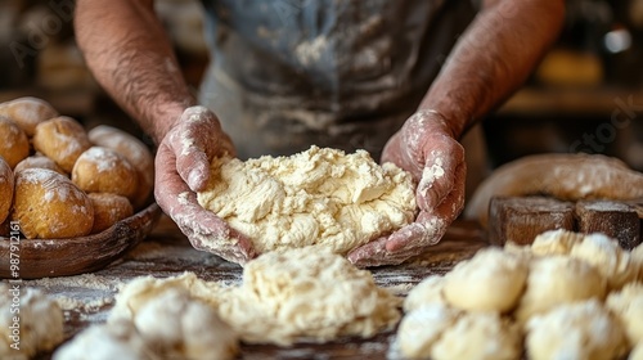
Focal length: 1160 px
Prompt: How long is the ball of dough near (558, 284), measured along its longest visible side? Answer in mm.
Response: 69 mm.

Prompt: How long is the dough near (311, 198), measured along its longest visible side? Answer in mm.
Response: 223 mm.

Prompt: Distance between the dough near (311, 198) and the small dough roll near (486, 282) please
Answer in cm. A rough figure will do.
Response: 28 cm.

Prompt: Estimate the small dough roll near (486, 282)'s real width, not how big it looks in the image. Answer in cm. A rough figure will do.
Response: 7 cm.

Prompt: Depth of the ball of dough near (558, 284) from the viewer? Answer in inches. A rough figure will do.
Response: 38 in.

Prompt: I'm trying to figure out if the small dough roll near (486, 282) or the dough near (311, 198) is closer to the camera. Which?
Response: The small dough roll.

